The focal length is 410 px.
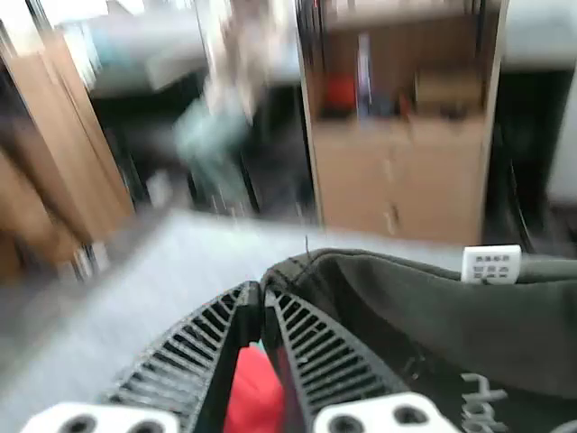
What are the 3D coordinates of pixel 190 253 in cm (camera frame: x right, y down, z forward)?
(-14.9, 6.8, 69.5)

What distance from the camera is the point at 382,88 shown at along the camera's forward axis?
1446 millimetres

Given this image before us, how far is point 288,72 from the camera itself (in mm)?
1681

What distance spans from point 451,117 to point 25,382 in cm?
121.9

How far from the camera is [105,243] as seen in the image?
201.9cm

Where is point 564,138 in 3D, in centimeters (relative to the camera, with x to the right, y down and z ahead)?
(96.8, -25.4, 139.1)

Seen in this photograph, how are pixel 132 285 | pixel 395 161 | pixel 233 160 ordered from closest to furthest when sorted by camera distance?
pixel 132 285, pixel 395 161, pixel 233 160

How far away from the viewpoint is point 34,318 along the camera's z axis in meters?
1.718

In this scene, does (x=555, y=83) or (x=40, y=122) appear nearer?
(x=555, y=83)

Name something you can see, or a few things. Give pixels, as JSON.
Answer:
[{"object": "white label", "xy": [491, 264]}]

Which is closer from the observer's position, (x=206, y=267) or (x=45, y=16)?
(x=206, y=267)

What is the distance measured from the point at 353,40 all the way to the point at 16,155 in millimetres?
1489

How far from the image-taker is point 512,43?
1.356 metres

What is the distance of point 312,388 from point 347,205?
1.383m

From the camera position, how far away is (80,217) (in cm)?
188.5

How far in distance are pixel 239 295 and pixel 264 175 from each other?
211.8cm

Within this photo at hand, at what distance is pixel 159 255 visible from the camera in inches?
27.68

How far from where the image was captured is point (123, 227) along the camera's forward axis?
2.154 meters
